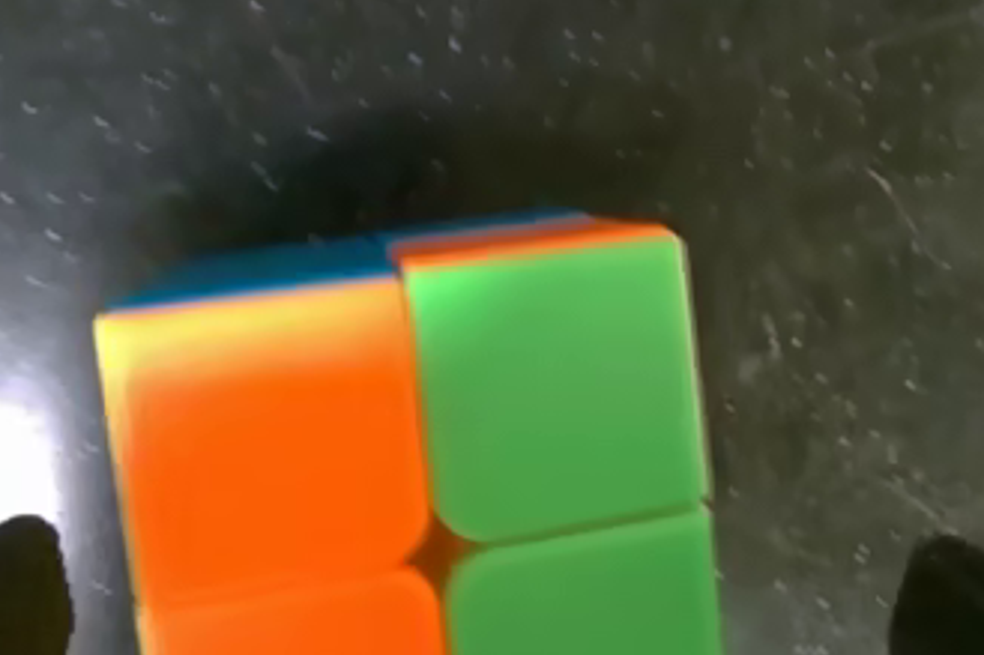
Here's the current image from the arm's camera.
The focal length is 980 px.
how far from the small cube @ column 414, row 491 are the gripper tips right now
1.4 centimetres

